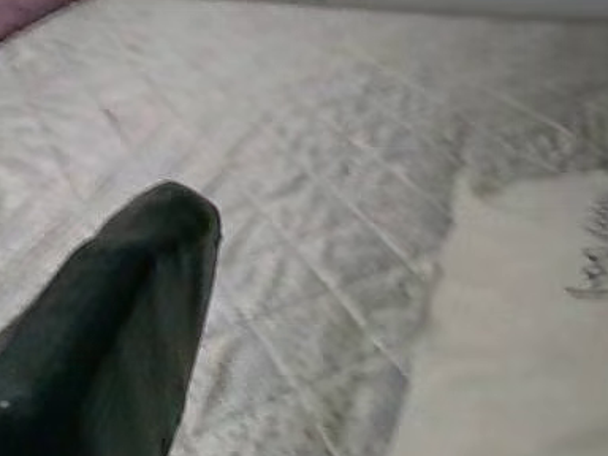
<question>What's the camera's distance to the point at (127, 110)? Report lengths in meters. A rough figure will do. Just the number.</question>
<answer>1.07</answer>
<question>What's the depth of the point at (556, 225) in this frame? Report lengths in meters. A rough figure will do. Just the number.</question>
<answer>0.52</answer>
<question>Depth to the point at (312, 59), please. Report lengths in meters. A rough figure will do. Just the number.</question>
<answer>1.20</answer>
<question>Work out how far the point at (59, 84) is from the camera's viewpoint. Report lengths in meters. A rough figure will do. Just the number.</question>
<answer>1.17</answer>
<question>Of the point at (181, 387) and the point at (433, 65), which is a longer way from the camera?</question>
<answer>point at (433, 65)</answer>
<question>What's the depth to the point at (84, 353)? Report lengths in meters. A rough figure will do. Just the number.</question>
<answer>0.07</answer>
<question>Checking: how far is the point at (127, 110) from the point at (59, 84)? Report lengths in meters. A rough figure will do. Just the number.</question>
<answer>0.18</answer>
